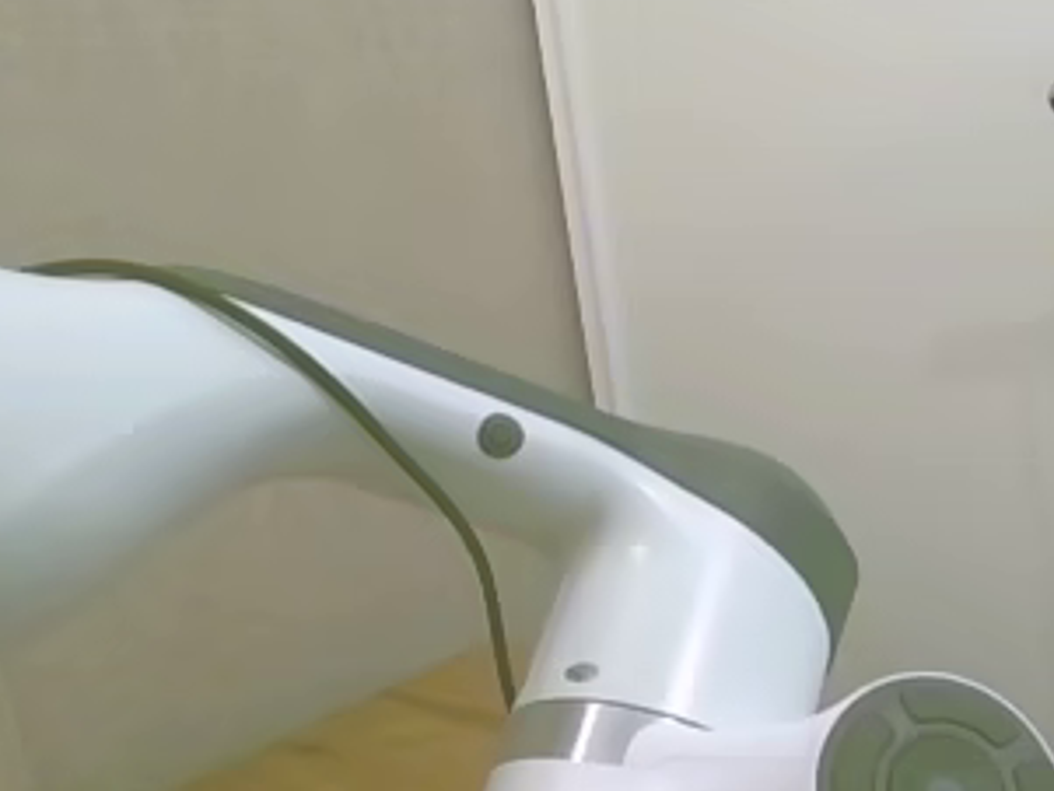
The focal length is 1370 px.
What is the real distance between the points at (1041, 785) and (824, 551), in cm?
11.6
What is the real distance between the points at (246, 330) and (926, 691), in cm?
21.4
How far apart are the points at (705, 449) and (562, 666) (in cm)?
8.5
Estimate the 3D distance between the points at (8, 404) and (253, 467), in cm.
7.5
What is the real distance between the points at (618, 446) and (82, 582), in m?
0.166
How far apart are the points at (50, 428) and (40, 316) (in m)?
0.033
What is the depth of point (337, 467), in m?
0.428
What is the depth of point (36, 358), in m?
0.337
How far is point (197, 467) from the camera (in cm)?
36.6
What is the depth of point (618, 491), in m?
0.439
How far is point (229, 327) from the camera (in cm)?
38.1
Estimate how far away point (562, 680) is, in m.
0.420
